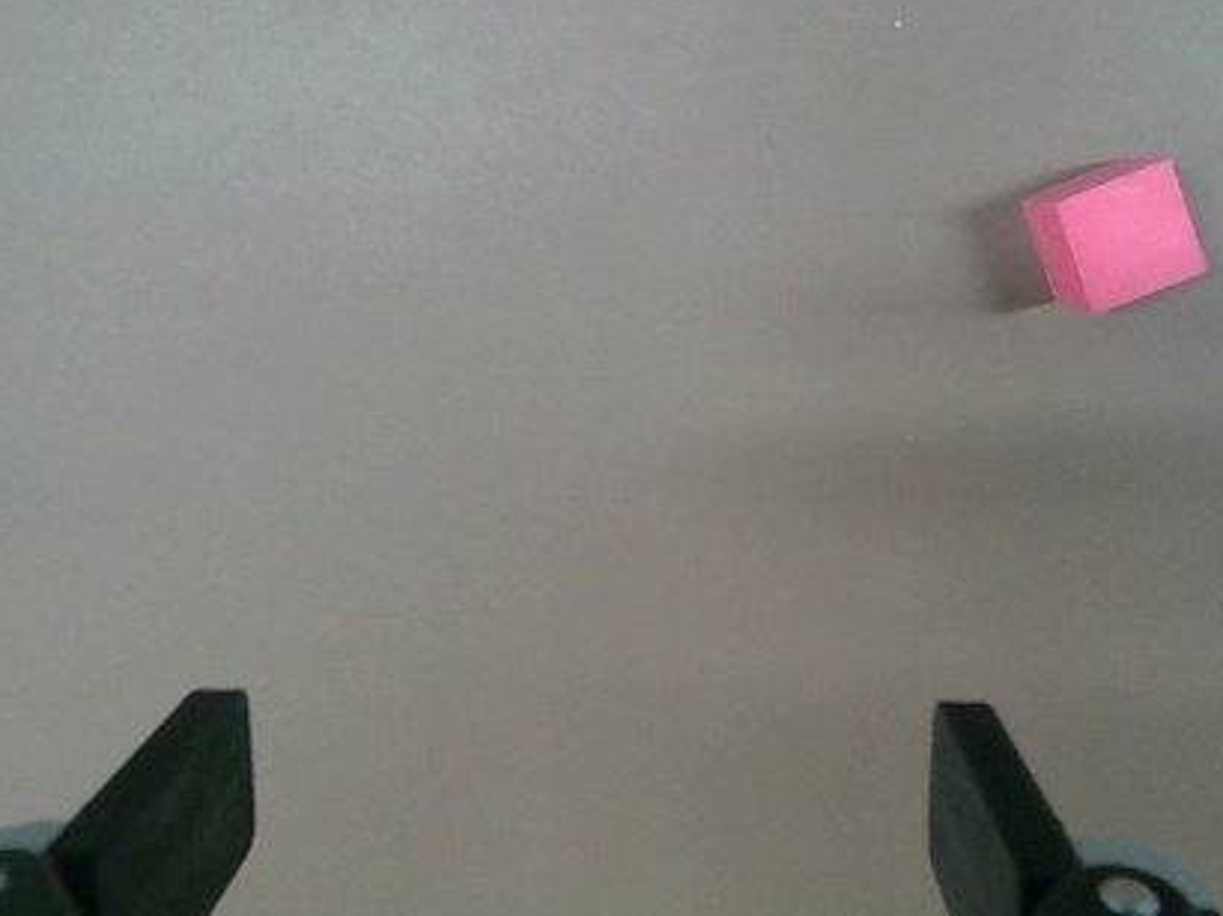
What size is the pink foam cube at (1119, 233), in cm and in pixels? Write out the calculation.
Actual size: about 7.3 cm
Edges: (1041, 260), (1188, 210)
Apparent size = sqrt((1188 - 1041)^2 + (260 - 210)^2) = 155 px
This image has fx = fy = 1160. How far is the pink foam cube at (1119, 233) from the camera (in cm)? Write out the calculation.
Depth = focal length * actual size / apparent size = 1160 * 7.3 / 155 = 54.6 cm
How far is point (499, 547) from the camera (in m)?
0.652
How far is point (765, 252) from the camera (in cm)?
62.5
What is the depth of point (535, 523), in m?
0.649
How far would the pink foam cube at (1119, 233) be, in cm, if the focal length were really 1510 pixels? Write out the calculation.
Depth = focal length * actual size / apparent size = 1510 * 7.3 / 155 = 71.1 cm
